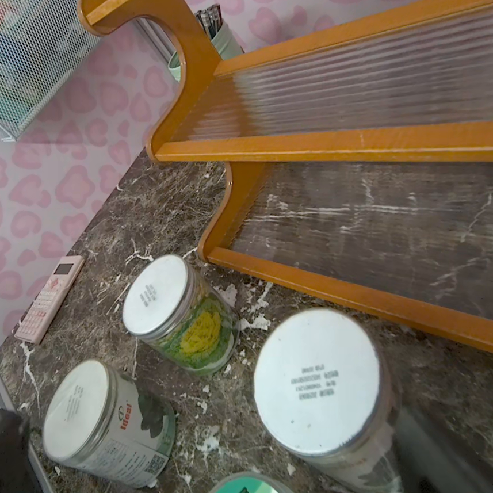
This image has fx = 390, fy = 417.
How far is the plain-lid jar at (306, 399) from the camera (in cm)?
23.6
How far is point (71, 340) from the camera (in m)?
0.621
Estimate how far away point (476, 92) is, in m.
0.222
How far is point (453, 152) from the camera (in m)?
0.205
